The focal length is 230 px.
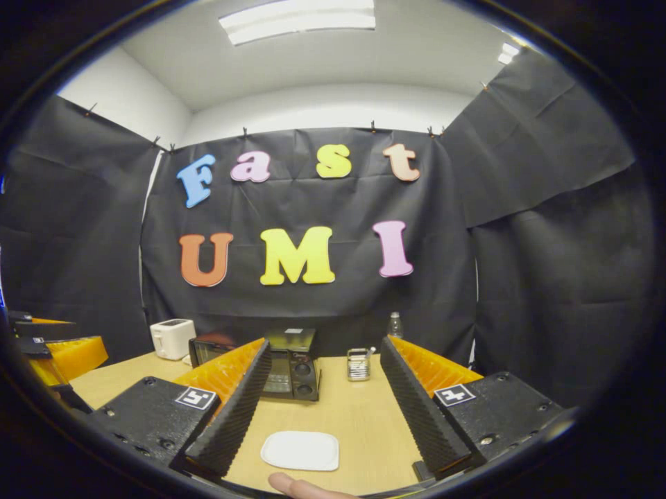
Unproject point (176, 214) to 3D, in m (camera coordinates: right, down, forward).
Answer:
(-0.925, -0.244, 1.072)

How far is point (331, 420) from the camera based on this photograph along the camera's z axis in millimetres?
374

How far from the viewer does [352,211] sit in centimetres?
110.7

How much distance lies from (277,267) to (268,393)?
0.661 meters

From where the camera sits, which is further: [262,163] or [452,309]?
[262,163]

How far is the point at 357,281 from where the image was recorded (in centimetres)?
102.0

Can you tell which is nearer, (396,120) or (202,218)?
(202,218)

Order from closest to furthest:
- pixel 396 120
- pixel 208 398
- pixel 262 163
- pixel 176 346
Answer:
pixel 208 398, pixel 176 346, pixel 262 163, pixel 396 120

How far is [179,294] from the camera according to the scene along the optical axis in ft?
3.186

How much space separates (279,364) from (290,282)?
57.1 cm

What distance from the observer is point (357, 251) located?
1.055 m

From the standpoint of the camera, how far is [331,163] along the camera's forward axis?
1156mm

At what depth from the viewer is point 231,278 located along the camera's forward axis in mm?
1008

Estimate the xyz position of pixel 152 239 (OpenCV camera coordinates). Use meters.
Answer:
(-1.046, -0.075, 0.985)

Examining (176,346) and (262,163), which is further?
(262,163)

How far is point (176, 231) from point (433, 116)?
7.270 ft

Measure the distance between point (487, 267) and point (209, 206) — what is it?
1.486 meters

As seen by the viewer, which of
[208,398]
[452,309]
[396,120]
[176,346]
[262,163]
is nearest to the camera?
[208,398]

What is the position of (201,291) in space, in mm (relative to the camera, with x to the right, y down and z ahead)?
(-677, 244, 988)

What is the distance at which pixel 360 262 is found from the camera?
3.419 ft

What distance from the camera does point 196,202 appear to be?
1.077 meters

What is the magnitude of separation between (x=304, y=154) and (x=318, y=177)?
20.3cm

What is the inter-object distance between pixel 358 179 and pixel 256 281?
799 mm
